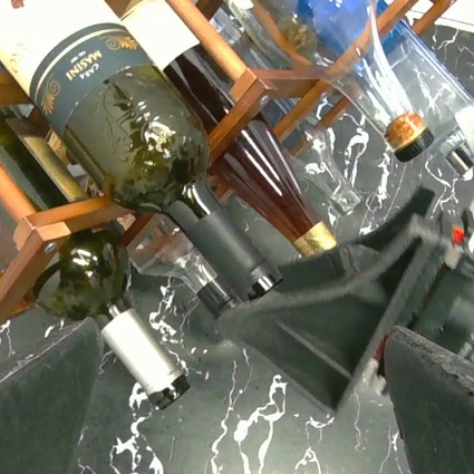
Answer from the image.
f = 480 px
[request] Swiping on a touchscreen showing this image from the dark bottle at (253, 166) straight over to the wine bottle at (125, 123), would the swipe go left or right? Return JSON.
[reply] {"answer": "left"}
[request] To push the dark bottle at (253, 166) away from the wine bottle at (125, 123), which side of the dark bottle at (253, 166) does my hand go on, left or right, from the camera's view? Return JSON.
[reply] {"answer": "left"}
